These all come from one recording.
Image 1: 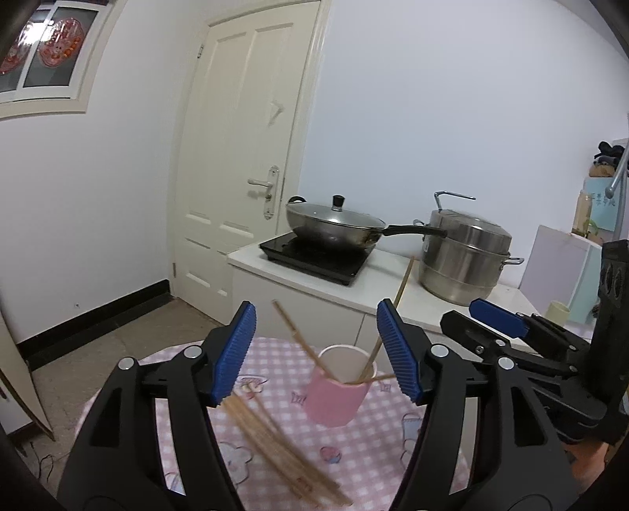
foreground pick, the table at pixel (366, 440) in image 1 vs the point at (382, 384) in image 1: table at pixel (366, 440) in image 1
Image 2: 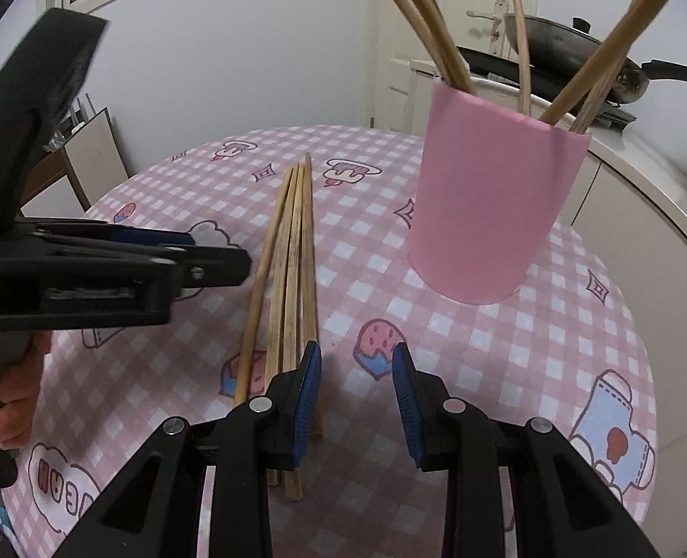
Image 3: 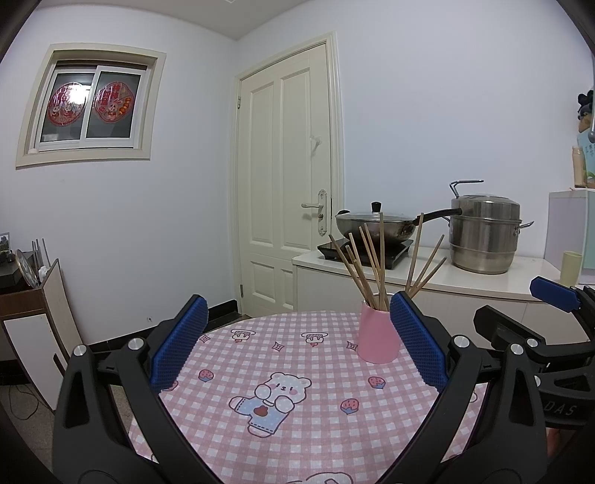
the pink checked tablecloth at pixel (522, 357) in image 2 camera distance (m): 0.13
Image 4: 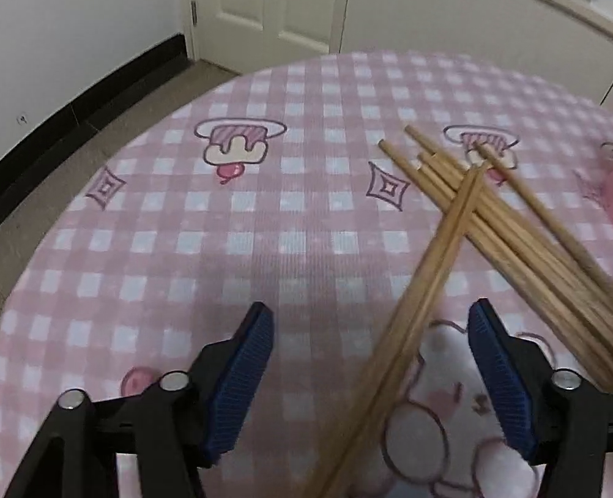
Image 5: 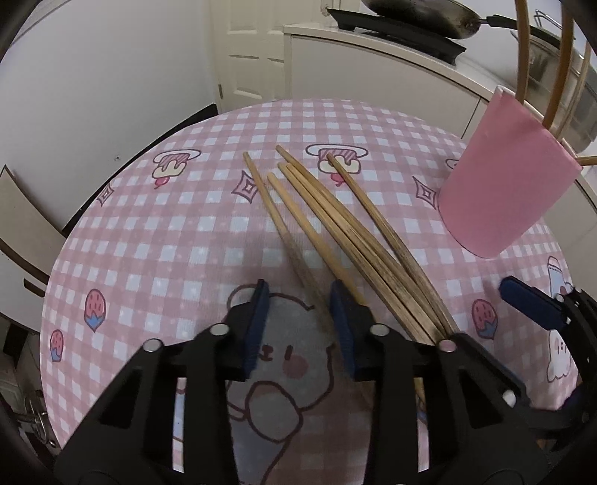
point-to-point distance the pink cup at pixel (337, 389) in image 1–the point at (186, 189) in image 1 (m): 1.48
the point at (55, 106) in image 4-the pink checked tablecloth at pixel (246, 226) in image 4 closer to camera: pink checked tablecloth at pixel (246, 226) in image 4
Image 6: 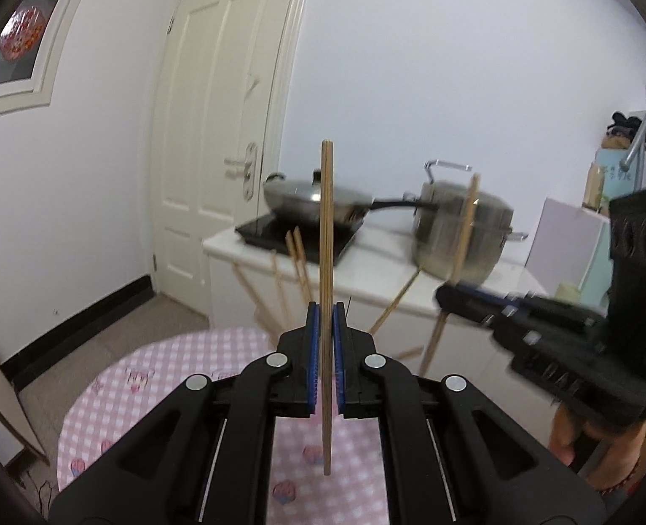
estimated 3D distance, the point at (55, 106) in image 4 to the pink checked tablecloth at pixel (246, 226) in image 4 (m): 1.42
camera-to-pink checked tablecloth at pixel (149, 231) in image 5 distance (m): 0.15
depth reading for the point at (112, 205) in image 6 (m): 1.14
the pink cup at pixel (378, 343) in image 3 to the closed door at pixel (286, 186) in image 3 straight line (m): 1.21
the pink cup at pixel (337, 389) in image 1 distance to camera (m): 0.25
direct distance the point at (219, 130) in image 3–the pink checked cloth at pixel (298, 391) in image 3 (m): 1.82
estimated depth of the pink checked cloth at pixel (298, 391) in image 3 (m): 0.28
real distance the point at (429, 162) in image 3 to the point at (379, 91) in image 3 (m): 0.46
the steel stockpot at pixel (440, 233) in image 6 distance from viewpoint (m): 0.60
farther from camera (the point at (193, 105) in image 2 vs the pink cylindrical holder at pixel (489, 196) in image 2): point at (193, 105) in image 2
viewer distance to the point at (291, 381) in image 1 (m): 0.36
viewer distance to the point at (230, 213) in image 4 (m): 0.18
